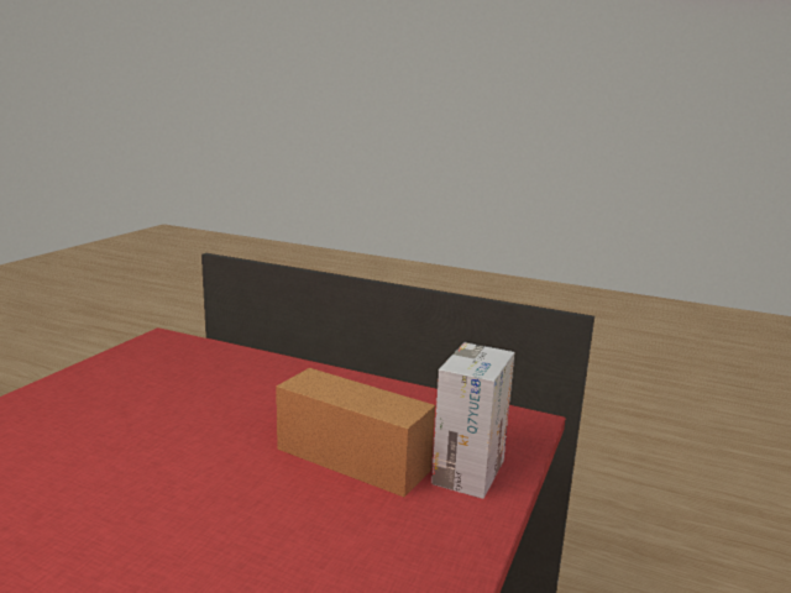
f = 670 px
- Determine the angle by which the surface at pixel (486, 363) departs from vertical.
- 90 deg.
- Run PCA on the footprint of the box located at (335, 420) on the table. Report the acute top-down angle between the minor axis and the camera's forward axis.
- 30 deg.
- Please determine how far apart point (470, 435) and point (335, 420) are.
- 21.3 centimetres.
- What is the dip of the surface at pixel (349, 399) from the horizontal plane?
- 0 deg.
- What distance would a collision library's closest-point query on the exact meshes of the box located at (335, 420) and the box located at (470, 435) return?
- 1.5 centimetres.
